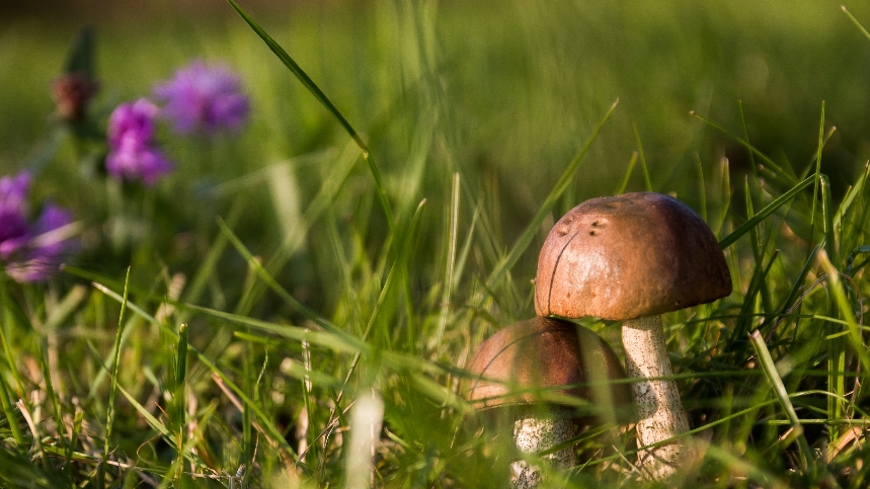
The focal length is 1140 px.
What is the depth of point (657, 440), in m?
0.30
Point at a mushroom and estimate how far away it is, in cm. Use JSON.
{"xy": [635, 292], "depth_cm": 28.4}
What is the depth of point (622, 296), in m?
0.28
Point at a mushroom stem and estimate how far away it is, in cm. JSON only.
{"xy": [653, 394], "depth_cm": 30.5}
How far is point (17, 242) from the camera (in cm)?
43.8
